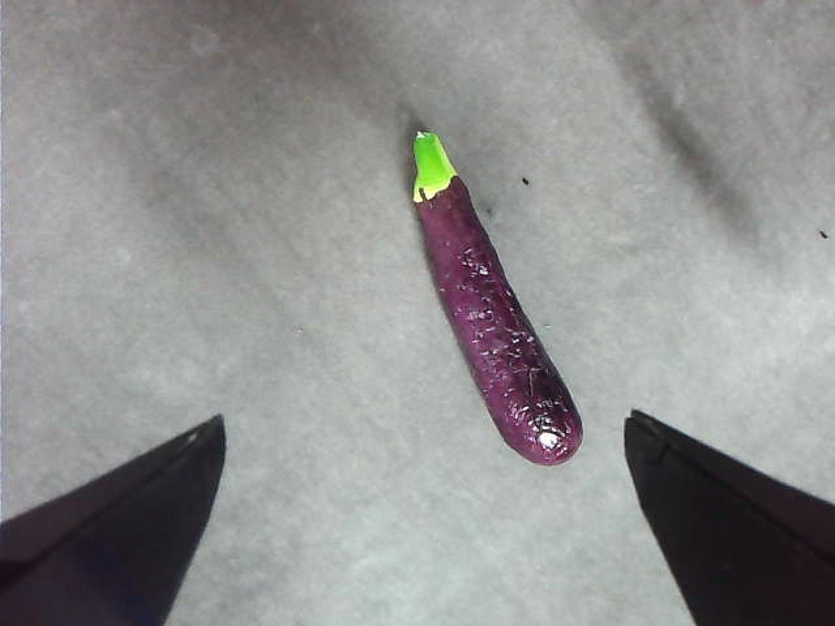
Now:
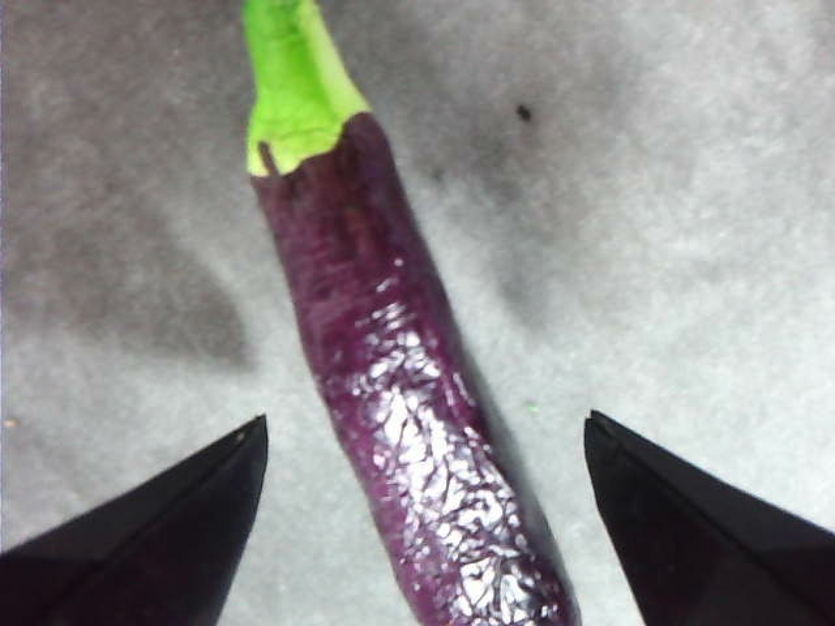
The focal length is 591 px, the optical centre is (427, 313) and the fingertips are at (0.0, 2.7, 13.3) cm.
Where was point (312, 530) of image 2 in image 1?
[436, 396]
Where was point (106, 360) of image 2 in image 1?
[343, 299]
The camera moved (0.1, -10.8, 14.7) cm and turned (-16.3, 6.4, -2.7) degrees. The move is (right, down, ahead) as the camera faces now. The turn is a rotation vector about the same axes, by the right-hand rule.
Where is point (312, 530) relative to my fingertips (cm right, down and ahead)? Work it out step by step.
In image 1: (436, 396)
Lens distortion: small
With the camera's turn undone = (436, 396) rotated by (16.3, -6.4, 2.7) degrees = (369, 225)
Disparity in y = 225 − 530 = -305 px
Pixels from centre = 225 − 313 = -88 px
Depth = (focal length × move down − pixels from centre × move ahead) / disparity = (591 × (-10.8) − (-88) × 14.7) / (-305) = (-6382.8 − (-1293.6)) / (-305) = -5089.2 / (-305) = 16.7 cm
Right of the camera = (x − centre x) × depth / focal length = (312 − 427) × 16.7 / 591 = -3.2 cm
Down from the camera = (y − centre y) × depth / focal length = (530 − 313) × 16.7 / 591 = 6.1 cm
From the fingertips = (right, down, depth) − fingertips = (-3.2, 6.1, 16.7) − (0.0, 2.7, 13.3) = (-3.2, 3.4, 3.4) cm
If I closed now, would that point be between the fingertips? no
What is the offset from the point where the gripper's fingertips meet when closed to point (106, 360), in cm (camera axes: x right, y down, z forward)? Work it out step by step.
In image 1: (343, 299)
Lens distortion: small
With the camera's turn undone = (343, 299) rotated by (16.3, -6.4, 2.7) degrees = (273, 116)
Disparity in y = 116 − 360 = -244 px
Pixels from centre = 116 − 313 = -197 px
Depth = (focal length × move down − pixels from centre × move ahead) / disparity = (591 × (-10.8) − (-197) × 14.7) / (-244) = (-6382.8 − (-2895.9)) / (-244) = -3486.9 / (-244) = 14.3 cm
Right of the camera = (x − centre x) × depth / focal length = (106 − 427) × 14.3 / 591 = -7.8 cm
Down from the camera = (y − centre y) × depth / focal length = (360 − 313) × 14.3 / 591 = 1.1 cm
From the fingertips = (right, down, depth) − fingertips = (-7.8, 1.1, 14.3) − (0.0, 2.7, 13.3) = (-7.8, -1.6, 1.0) cm
If I closed now, would that point be between the fingertips? no
